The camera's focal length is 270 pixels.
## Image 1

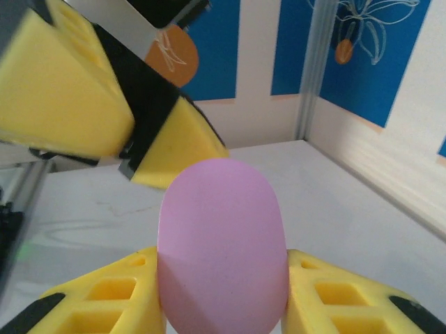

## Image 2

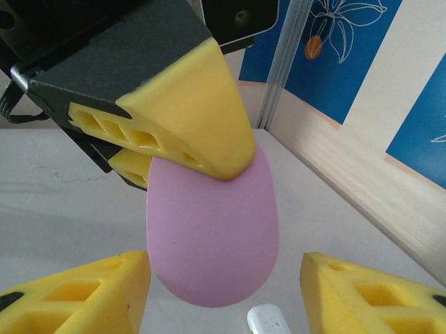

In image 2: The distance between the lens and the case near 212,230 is 8 centimeters.
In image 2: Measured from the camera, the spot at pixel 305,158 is 77 centimeters away.
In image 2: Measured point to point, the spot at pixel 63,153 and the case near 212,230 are 55 centimeters apart.
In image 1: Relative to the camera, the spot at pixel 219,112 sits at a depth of 77 centimeters.
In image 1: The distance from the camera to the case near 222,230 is 8 centimeters.
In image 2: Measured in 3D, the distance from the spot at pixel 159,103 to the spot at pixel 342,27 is 72 centimeters.
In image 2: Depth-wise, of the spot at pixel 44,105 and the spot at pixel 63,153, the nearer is the spot at pixel 44,105.
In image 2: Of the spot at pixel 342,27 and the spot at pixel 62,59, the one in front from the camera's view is the spot at pixel 62,59.
